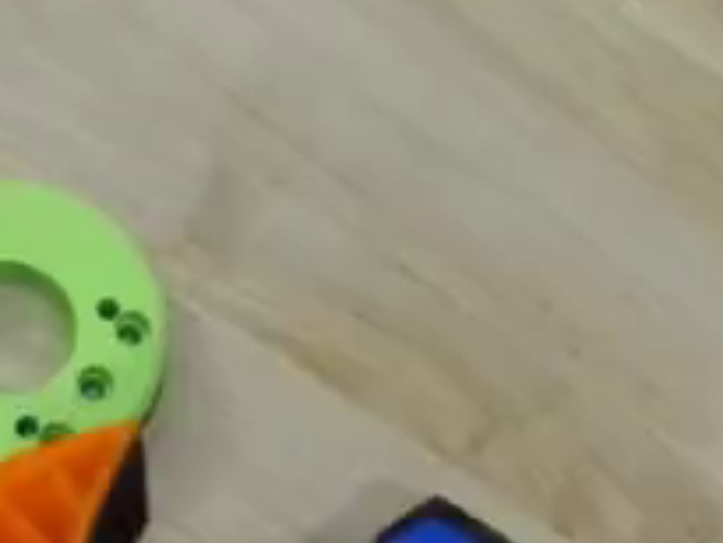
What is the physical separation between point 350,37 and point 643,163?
0.113 metres

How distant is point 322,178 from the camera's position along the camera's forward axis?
42.1 centimetres

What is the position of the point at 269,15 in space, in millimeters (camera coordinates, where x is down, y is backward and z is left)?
(-83, -433, 30)

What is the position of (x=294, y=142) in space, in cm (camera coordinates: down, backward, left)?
(-4.1, -42.2, 2.1)

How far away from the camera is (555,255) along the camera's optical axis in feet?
1.435

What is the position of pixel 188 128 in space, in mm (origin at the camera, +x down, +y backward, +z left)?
(-44, -413, 54)

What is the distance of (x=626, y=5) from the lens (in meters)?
0.476

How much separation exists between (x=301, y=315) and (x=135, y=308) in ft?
0.190

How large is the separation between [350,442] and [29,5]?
16.8 cm

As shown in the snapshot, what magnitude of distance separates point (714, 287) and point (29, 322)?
0.233 meters

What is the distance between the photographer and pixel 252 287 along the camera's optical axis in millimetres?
403

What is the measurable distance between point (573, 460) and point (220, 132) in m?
0.155

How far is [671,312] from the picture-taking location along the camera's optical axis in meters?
0.444

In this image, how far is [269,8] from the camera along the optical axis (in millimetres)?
434

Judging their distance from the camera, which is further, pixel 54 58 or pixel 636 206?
pixel 636 206

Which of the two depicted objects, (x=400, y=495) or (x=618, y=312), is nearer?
(x=400, y=495)

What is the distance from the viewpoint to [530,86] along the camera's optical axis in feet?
1.490

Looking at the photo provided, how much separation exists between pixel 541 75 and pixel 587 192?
0.146ft

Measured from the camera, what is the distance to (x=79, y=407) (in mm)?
357

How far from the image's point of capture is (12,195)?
14.56 inches
